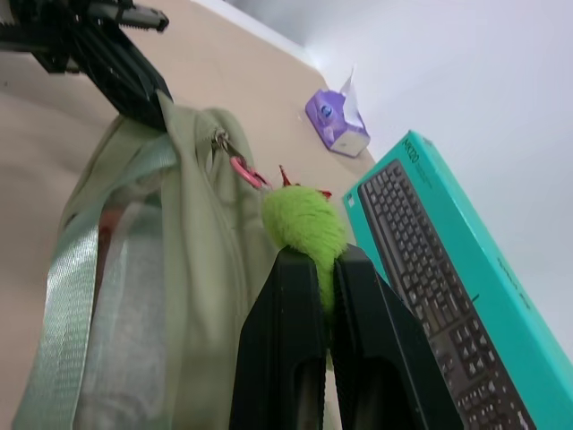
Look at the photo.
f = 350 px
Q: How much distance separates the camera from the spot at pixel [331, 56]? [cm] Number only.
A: 90.9
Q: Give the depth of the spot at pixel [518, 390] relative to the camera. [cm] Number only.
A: 31.1
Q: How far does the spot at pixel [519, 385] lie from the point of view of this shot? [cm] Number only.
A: 31.2
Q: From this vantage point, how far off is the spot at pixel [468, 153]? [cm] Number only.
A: 65.3
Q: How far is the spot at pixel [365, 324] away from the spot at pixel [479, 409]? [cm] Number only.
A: 35.4
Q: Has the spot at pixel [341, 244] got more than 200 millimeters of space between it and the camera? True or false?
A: false
